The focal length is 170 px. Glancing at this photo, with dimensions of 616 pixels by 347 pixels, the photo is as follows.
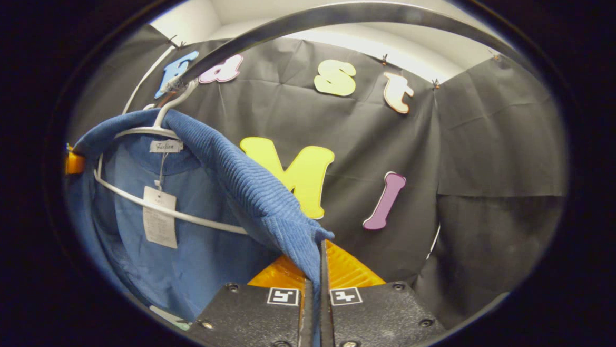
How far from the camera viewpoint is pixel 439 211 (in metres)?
0.65

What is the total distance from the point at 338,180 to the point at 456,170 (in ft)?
1.97

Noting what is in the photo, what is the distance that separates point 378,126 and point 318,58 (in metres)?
0.48

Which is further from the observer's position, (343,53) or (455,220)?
(343,53)

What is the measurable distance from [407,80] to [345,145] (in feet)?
2.17

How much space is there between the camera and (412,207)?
2.160ft

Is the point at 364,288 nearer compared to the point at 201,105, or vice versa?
the point at 364,288

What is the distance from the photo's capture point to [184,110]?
534mm

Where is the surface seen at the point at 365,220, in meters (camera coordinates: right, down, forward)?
(0.233, 0.214, 0.630)

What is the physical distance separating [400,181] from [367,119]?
33.2 centimetres

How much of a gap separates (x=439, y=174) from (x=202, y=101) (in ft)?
3.93

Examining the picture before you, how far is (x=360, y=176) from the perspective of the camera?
62.6 cm

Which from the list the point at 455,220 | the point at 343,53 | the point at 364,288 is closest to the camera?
the point at 364,288

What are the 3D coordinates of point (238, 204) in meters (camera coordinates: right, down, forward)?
(-0.058, 0.029, 0.132)

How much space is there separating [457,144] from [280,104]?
2.829 ft

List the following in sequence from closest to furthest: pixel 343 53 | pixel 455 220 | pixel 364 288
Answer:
pixel 364 288
pixel 455 220
pixel 343 53

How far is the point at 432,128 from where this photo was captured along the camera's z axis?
28.09 inches

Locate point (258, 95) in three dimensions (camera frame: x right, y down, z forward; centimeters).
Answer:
(-20.1, -35.8, 59.5)

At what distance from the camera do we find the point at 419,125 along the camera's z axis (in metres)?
0.70

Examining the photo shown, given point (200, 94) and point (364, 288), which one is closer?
point (364, 288)

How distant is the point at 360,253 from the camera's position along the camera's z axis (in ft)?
2.03

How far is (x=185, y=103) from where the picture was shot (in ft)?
1.74

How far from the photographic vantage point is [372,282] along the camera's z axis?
0.07 m
